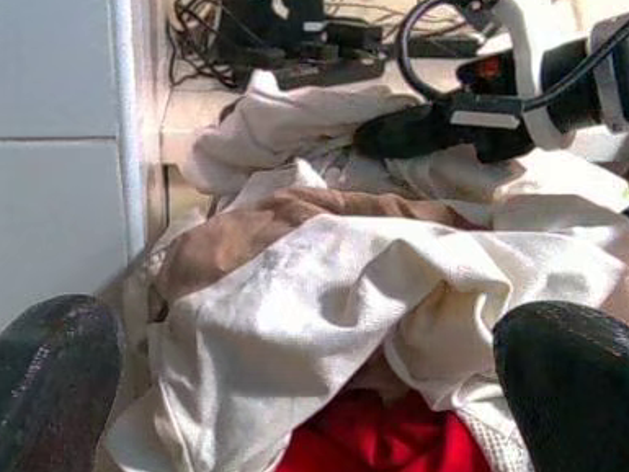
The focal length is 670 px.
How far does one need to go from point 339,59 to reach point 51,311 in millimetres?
880

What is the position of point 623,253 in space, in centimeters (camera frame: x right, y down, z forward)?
(14.5, 0.9, 32.6)

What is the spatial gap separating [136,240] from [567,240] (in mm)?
270

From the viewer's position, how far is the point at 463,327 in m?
0.29

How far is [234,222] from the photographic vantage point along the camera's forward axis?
1.192 feet

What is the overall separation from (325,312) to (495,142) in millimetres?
166

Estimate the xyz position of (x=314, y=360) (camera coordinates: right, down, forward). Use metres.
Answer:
(0.000, 0.056, 0.294)

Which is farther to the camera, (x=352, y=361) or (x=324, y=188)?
(x=324, y=188)

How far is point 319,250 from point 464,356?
0.08 m

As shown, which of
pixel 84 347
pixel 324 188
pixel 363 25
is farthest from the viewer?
pixel 363 25

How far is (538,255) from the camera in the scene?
30.2cm

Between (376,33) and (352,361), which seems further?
(376,33)

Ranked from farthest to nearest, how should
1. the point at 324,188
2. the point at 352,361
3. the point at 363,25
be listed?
the point at 363,25 → the point at 324,188 → the point at 352,361

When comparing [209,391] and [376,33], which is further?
[376,33]

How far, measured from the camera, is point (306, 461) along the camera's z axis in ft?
1.04

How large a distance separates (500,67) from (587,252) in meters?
0.14

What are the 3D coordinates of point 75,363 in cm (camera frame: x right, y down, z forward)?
(-3.0, 1.6, 7.9)

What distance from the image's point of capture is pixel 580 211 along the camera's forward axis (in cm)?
34.5

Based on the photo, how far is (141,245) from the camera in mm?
447

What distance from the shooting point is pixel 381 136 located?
16.45 inches

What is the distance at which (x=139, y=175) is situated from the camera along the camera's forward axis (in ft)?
1.41

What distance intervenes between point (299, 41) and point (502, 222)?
66.3 centimetres

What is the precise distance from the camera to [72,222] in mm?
426
